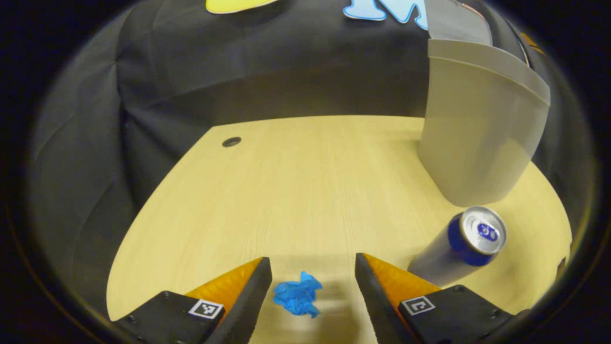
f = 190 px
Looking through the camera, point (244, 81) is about 0.491 m away.
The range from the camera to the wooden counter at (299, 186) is 0.295 m.
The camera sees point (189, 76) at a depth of 0.459 m.
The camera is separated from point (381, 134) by 0.433 m.
